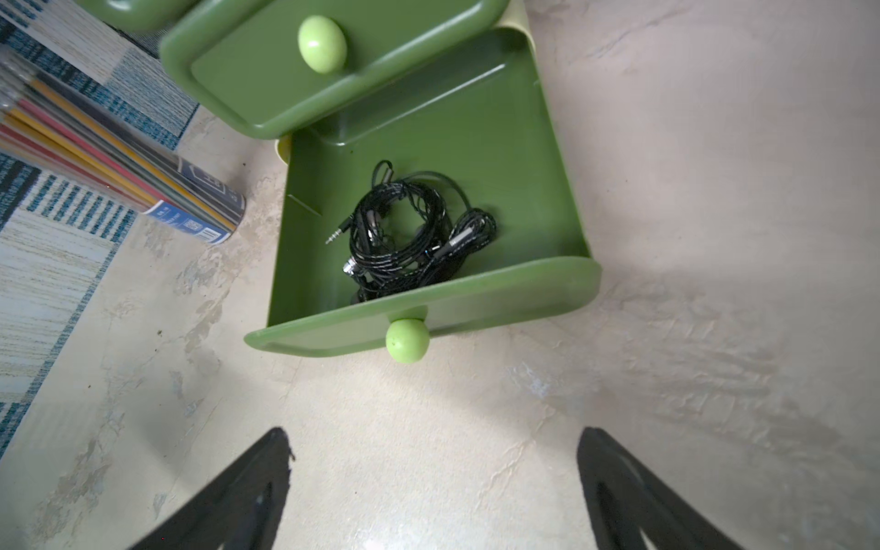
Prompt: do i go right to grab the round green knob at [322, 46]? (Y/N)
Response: N.

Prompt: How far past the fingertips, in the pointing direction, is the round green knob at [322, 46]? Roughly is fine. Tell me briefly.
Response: 14 cm along the approach axis.

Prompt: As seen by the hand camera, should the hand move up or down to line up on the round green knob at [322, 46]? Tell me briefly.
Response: Up in the wrist-cam view.

